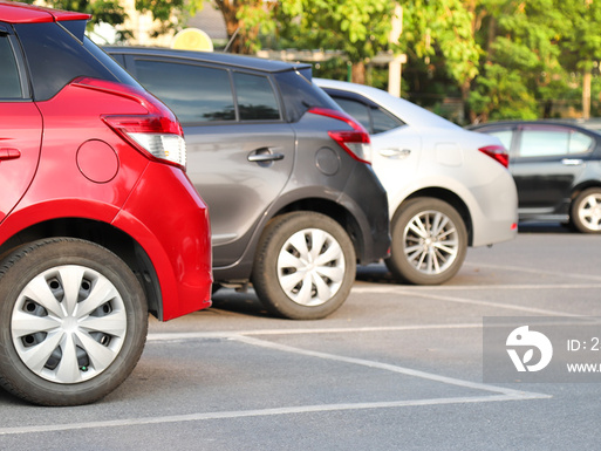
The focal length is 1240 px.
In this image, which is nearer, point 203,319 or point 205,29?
point 203,319

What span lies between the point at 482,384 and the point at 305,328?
82.1 inches

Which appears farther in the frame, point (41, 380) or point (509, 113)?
point (509, 113)

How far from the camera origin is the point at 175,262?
5674 millimetres

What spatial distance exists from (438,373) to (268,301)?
2056 mm

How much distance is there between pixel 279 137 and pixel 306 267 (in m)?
0.89

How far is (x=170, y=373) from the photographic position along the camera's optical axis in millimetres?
6350

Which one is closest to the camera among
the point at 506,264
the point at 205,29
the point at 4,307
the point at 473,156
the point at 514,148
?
the point at 4,307

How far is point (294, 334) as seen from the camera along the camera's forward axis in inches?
306

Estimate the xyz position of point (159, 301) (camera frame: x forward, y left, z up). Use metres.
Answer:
(5.70, 0.64, -0.35)

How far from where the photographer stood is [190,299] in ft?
18.9

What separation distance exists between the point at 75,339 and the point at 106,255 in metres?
0.39

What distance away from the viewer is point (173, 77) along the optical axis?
318 inches

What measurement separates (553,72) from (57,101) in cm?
4254

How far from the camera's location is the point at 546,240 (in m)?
16.4

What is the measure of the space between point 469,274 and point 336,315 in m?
3.33

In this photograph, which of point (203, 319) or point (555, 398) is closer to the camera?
point (555, 398)

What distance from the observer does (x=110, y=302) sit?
5498mm

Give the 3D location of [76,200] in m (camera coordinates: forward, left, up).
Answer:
(5.35, 0.96, 0.11)

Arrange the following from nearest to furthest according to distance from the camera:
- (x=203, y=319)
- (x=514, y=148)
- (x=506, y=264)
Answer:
1. (x=203, y=319)
2. (x=506, y=264)
3. (x=514, y=148)

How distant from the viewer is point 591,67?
47.0 metres

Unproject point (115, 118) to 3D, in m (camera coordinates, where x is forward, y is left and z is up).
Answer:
(5.46, 0.81, 0.47)

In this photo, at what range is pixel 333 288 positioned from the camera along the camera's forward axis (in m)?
8.40
